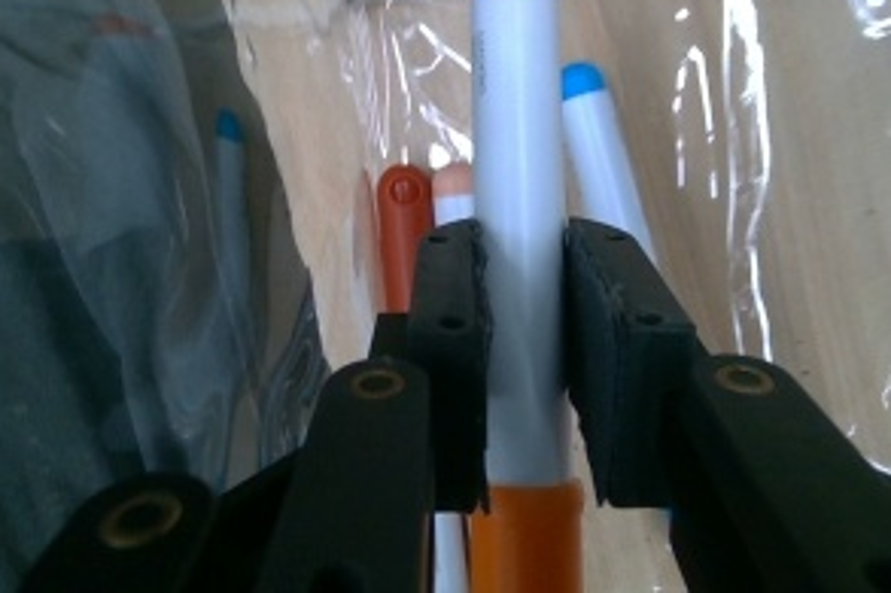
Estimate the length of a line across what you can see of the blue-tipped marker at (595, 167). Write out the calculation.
Actual span ≈ 1.4 cm
Edges: (576, 173), (626, 159)
Span in the image = √((626 - 576)² + (173 - 159)²) = 52 px
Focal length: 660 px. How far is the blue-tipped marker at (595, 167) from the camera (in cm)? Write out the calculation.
Distance = focal length · actual span / span in the image = 660 · 1.4 / 52 = 17.8 cm
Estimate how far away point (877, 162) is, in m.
0.170
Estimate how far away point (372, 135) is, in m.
0.202
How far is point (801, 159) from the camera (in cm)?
17.4
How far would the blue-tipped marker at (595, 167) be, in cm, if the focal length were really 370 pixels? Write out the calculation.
Distance = focal length · actual span / span in the image = 370 · 1.4 / 52 = 10.0 cm
